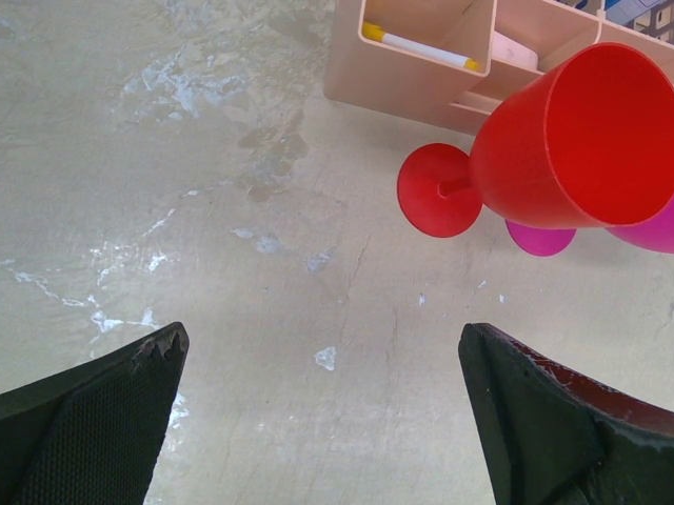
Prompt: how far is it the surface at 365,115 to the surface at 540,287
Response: 20.3 cm.

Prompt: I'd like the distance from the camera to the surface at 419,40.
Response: 34.1 cm.

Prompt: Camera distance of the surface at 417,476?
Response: 33.9 cm.

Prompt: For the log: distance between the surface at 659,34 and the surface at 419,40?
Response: 18.5 cm.

